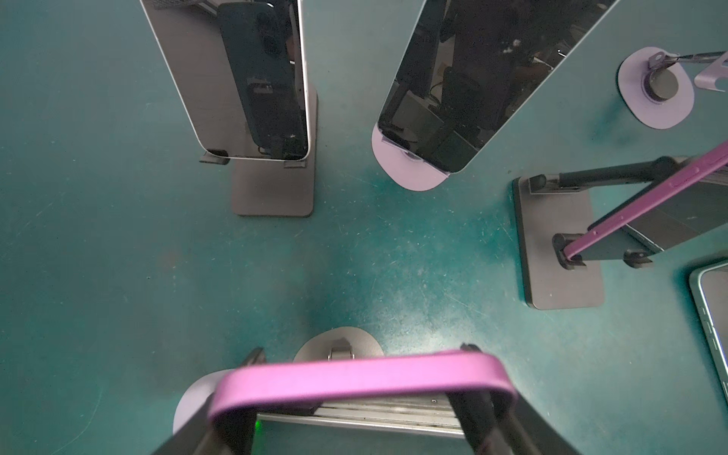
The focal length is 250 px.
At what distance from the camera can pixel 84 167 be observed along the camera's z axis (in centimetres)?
22.0

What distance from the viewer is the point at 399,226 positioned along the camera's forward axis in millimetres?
233

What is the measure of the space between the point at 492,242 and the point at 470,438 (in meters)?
0.189

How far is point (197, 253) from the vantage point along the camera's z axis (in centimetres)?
21.7

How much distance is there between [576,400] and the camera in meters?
0.223

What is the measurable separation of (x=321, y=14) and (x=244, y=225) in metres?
0.208

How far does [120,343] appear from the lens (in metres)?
0.204

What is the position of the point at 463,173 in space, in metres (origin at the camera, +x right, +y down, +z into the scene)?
(0.100, -0.040, 0.244)

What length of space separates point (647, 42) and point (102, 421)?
24.21 inches

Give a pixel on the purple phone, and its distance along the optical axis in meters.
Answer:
(362,382), 0.054 meters

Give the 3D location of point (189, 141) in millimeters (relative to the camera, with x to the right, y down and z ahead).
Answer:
(-153, -64, 229)

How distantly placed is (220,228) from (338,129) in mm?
134

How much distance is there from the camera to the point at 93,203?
21.6 centimetres

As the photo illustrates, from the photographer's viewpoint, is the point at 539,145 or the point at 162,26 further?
the point at 539,145

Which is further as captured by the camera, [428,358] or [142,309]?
[142,309]

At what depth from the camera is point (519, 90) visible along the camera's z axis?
13.4cm

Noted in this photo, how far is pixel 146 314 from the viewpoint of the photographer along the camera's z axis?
20.8cm

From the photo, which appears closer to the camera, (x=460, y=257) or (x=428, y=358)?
(x=428, y=358)
